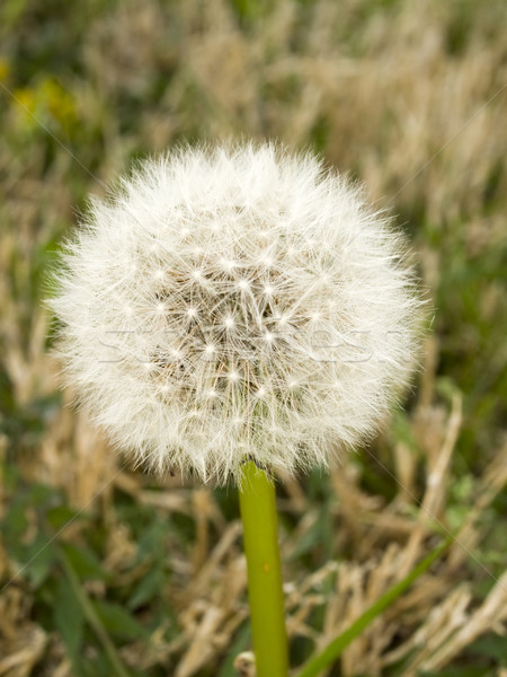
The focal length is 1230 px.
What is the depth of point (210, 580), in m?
0.220
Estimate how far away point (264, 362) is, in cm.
15.5
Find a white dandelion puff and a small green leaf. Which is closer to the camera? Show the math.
White dandelion puff: at (237, 313), depth ≈ 15.8 cm
Small green leaf: at (69, 617), depth ≈ 19.8 cm
Comparison: 15.8 < 19.8
Answer: white dandelion puff
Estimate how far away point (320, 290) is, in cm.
16.0
